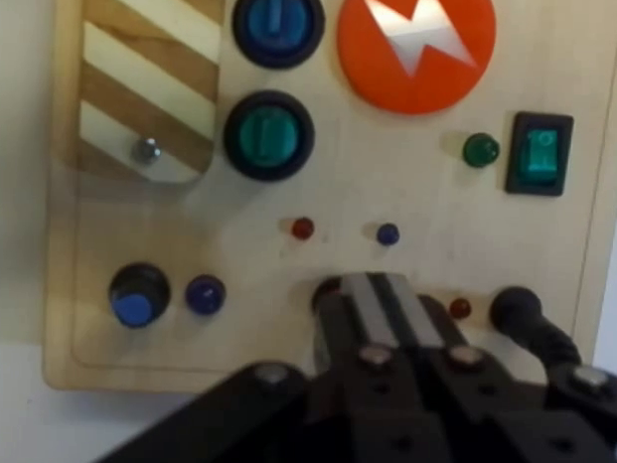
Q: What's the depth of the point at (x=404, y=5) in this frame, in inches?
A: It's 7.1 inches away.
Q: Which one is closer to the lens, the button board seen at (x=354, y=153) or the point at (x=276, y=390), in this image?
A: Pretty sure it's the point at (x=276, y=390).
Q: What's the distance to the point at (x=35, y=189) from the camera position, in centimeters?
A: The depth is 20.4 centimeters.
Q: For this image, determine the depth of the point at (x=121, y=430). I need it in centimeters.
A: Roughly 21.8 centimeters.
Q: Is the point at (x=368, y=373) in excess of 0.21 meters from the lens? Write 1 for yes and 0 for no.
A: 0
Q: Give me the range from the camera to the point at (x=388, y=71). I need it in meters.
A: Around 0.184 meters.
